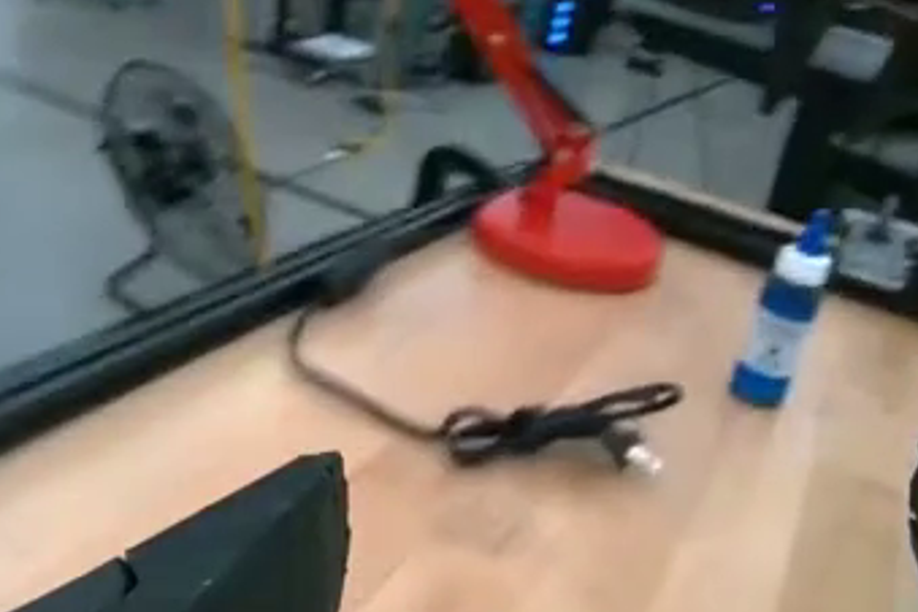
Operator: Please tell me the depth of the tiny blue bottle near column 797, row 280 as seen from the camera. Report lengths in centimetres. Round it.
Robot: 51
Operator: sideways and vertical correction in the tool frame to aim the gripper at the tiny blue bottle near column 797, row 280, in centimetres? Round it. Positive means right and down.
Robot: 14, 10
